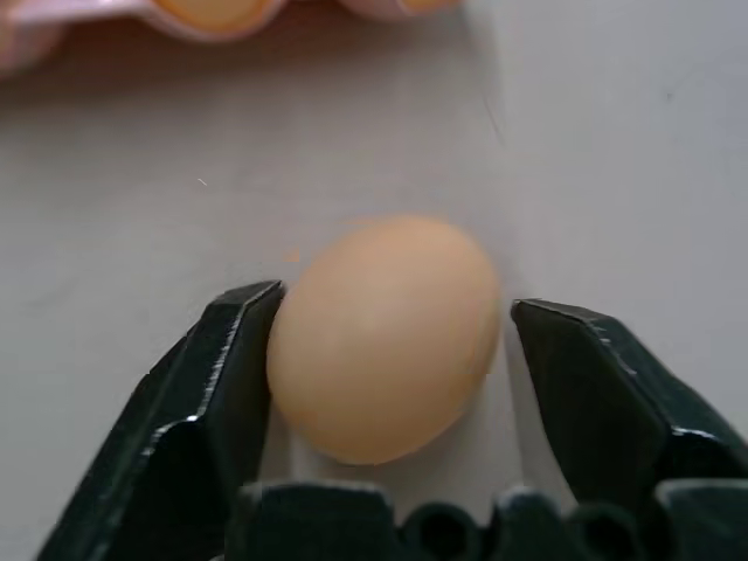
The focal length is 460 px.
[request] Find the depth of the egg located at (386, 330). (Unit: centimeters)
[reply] 7.4
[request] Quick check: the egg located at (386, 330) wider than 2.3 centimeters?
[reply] Yes.
